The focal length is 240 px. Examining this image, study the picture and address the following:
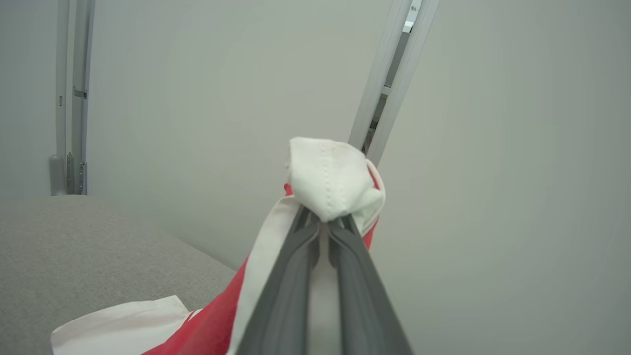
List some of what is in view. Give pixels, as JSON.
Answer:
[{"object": "garment", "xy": [335, 178]}]

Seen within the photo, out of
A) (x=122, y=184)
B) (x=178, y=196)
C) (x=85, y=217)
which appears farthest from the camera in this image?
(x=122, y=184)

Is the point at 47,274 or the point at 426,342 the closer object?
the point at 47,274

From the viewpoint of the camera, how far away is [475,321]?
0.504 metres

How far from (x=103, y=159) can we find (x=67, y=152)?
6.50 inches

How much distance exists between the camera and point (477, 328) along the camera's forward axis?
507 mm

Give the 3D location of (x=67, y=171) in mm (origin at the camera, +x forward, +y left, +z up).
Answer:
(900, 949, 20)

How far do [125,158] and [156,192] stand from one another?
0.176m

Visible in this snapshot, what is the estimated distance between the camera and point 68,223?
1.372 feet

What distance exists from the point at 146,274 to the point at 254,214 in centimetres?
31.9

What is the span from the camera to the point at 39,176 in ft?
2.740

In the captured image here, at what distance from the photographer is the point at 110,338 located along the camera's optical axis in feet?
0.833

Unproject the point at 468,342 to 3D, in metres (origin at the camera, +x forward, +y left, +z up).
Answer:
(0.517, -0.333, -0.361)

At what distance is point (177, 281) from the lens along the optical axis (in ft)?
1.204

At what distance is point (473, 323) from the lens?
1.664 ft

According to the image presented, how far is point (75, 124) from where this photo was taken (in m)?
0.879

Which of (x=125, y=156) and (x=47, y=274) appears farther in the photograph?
(x=125, y=156)

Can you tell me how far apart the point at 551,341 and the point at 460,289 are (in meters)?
0.199
